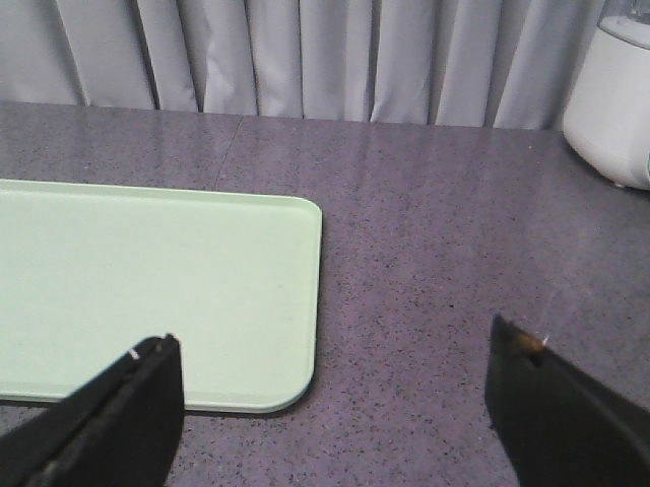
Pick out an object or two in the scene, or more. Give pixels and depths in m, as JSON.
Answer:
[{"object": "white appliance", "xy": [613, 96], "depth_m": 0.573}]

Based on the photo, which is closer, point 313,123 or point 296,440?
point 296,440

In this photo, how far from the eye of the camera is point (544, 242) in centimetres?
50.5

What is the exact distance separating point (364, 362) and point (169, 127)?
478 mm

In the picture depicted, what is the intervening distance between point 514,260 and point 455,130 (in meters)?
0.32

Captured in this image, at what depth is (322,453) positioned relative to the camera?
0.997 ft

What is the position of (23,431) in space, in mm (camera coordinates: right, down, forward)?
(-45, 30, 76)

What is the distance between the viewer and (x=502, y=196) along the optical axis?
0.58m

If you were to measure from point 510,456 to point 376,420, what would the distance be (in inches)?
9.15

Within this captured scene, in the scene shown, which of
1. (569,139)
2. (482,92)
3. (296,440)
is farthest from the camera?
(482,92)

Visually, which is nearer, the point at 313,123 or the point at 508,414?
the point at 508,414

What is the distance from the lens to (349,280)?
439 millimetres

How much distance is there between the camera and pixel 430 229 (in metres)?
0.51

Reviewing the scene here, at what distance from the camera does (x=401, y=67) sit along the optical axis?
69.6cm

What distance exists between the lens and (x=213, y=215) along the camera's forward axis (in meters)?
0.51

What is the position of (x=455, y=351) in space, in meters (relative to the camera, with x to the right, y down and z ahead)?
(0.101, 0.090, 0.377)

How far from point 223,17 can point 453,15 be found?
1.000ft

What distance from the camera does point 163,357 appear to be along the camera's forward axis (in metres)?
0.10
